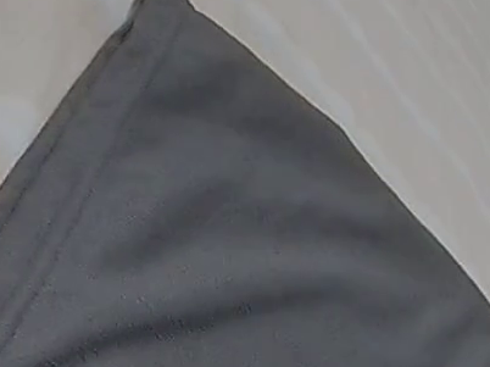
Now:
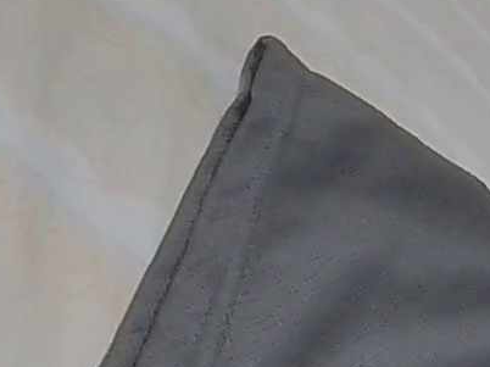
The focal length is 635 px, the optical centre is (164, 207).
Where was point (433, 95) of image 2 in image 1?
[318, 48]
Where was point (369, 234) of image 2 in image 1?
[224, 159]
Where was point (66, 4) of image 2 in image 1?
out of view
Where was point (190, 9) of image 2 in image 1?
out of view
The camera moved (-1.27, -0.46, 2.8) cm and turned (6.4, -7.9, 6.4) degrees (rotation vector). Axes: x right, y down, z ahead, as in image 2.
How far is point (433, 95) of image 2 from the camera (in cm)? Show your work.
Same point in image 1: (318, 48)
Lens distortion: too large to triangulate
Estimated depth ~ 29.4 cm
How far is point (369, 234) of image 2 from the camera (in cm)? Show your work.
Same point in image 1: (224, 159)
Lens distortion: too large to triangulate
Estimated depth ~ 19.1 cm
